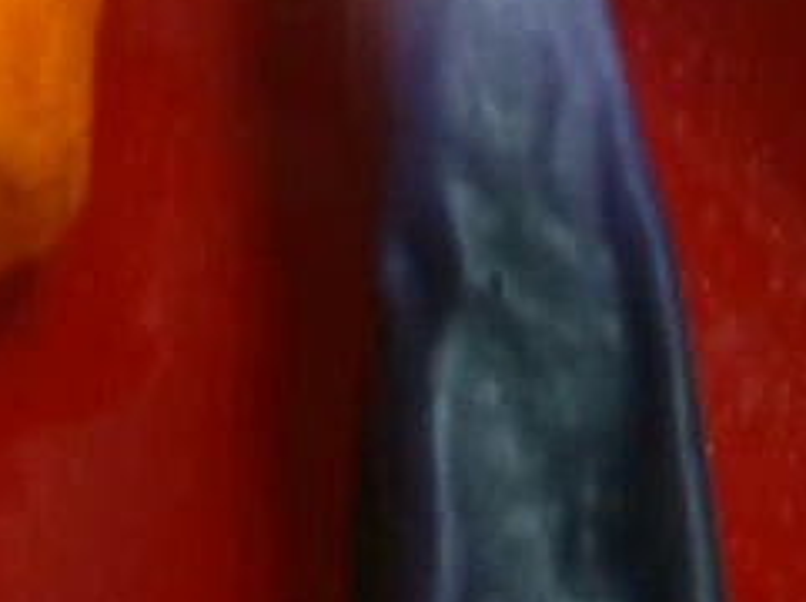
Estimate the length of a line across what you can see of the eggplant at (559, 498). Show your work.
Actual span: about 2.7 cm
Edge pixels: (368, 509), (706, 490)
Span in pixels = sqrt((706 - 368)^2 + (509 - 490)^2) = 339 px
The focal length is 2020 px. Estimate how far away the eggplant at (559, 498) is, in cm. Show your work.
Distance = focal length * actual span / span in pixels = 2020 * 2.7 / 339 = 16.1 cm
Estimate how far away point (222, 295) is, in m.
0.228
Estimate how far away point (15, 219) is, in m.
0.199
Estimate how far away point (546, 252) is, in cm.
16.3
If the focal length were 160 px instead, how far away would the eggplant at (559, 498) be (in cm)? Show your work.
Distance = focal length * actual span / span in pixels = 160 * 2.7 / 339 = 1.3 cm
